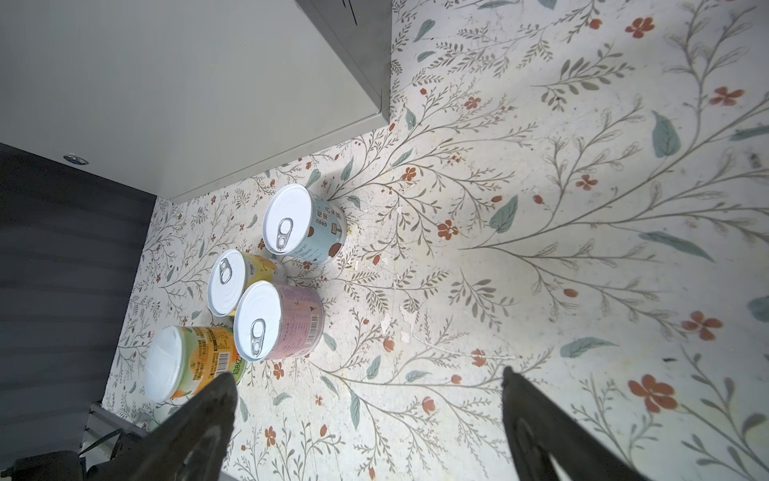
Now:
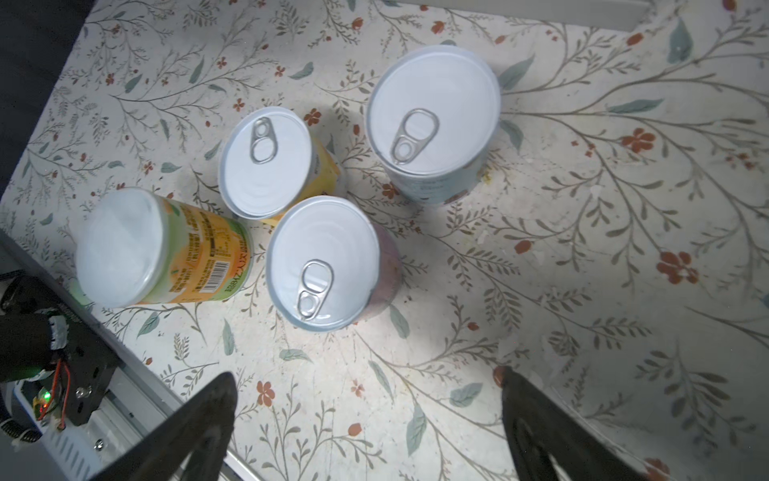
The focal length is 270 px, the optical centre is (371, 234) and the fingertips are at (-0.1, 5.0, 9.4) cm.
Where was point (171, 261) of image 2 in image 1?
[189, 358]
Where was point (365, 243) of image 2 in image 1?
[275, 298]
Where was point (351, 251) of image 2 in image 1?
[270, 306]
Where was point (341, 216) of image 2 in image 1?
[263, 290]
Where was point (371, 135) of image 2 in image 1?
[268, 242]
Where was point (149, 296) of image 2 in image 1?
[181, 386]
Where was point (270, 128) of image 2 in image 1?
[227, 262]
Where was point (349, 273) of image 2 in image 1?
[271, 318]
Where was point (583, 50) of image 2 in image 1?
[372, 143]
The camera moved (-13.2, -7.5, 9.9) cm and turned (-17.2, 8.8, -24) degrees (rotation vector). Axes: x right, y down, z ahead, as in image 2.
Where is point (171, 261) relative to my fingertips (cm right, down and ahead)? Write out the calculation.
Match in image 1: (189, 358)
Lens distortion: small, but non-square pixels can throw off triangulation
Depth by eye ~ 17.8 cm
Right of the camera = (x - centre x) * depth / focal length = (171 - 371) * 17.8 / 270 = -13.2 cm
Down from the camera = (y - centre y) * depth / focal length = (261 - 234) * 17.8 / 270 = 1.8 cm
Offset = (right, down, depth) - fingertips = (-13.2, 1.8, 17.8) - (-0.1, 5.0, 9.4) = (-13.1, -3.2, 8.4) cm
Between the fingers? no
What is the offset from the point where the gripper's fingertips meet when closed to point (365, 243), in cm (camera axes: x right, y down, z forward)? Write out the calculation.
Match in image 1: (275, 298)
Lens distortion: small
Without the rotation = (275, 298) rotated by (17.2, -8.8, 24) degrees = (224, 163)
Shift in x = 224 - 365 = -141 px
Pixels from centre = 224 - 371 = -147 px
Depth = (focal length * move right - pixels from centre * move ahead) / shift = (270 * (-13.2) - (-147) * 9.9) / (-141) = (-3564 - (-1455.3)) / (-141) = -2108.7 / (-141) = 15.0 cm
Right of the camera = (x - centre x) * depth / focal length = (365 - 371) * 15.0 / 270 = -0.3 cm
Down from the camera = (y - centre y) * depth / focal length = (243 - 234) * 15.0 / 270 = 0.5 cm
Offset = (right, down, depth) - fingertips = (-0.3, 0.5, 15.0) - (-0.1, 5.0, 9.4) = (-0.2, -4.5, 5.6) cm
Between the fingers? no
